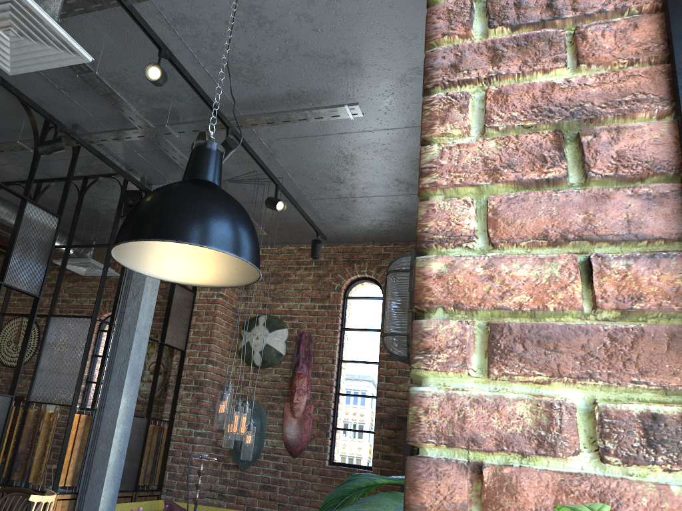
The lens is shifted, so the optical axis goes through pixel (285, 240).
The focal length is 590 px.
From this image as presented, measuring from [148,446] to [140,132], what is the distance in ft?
9.28

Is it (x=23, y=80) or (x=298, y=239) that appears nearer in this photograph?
(x=23, y=80)

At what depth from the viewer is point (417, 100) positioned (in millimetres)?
3459

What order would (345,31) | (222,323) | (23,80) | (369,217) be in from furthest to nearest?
(222,323) → (369,217) → (23,80) → (345,31)

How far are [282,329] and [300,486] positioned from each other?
1.42 m

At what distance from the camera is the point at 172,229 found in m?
1.82

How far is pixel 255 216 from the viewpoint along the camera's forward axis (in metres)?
5.52

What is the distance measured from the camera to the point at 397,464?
5001mm

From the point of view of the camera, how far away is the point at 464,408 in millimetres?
540

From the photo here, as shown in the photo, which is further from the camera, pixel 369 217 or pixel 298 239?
pixel 298 239

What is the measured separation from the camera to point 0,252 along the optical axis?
7413 mm

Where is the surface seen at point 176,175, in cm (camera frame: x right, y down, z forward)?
(-90, -53, 486)

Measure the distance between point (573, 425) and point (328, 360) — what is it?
5.14 meters

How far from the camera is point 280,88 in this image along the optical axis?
3.51 metres

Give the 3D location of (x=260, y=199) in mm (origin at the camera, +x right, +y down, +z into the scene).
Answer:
(-215, -354, 5131)

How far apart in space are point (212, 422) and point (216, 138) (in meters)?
2.85

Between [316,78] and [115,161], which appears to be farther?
[115,161]

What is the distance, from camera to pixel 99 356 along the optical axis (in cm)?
665

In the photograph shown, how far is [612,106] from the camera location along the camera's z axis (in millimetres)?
590

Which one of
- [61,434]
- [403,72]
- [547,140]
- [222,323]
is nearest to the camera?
[547,140]

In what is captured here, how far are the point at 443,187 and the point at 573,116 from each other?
0.48 feet

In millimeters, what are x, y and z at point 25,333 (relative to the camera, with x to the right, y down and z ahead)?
(-1742, 627, 3942)

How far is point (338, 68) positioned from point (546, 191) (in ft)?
9.28
